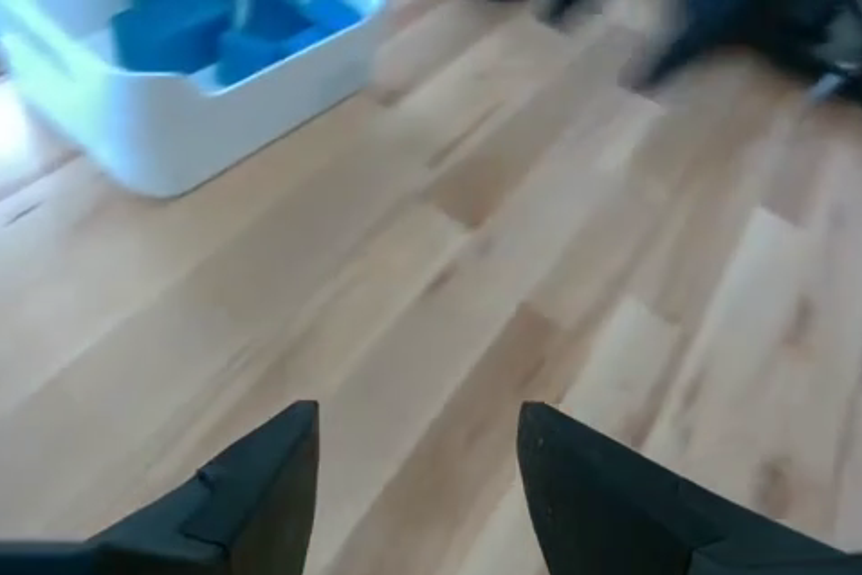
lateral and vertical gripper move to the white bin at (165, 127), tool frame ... left 10.3 centimeters, up 5.2 centimeters
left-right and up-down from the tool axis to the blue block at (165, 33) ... left 12.4 centimeters, up 9.9 centimeters
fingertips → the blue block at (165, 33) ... 29.6 centimeters
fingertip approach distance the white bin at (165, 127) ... 17.3 centimeters
